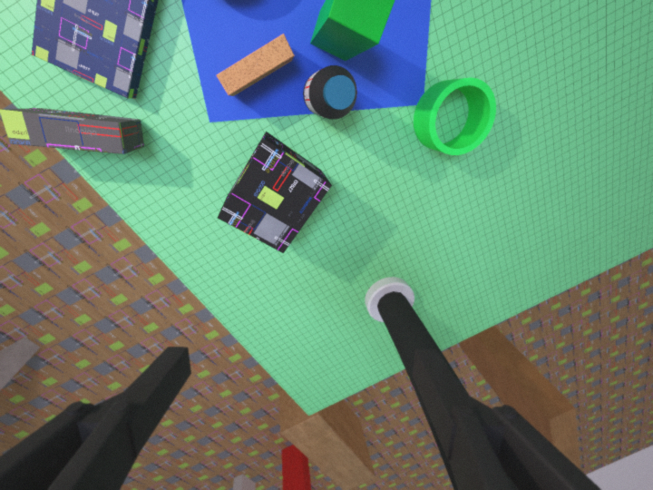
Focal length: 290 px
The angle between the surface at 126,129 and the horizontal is 90 deg.
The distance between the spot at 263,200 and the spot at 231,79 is 13.4 centimetres.
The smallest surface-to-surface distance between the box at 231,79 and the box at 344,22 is 2.9 centimetres.
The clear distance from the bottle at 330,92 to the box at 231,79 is 2.7 centimetres.
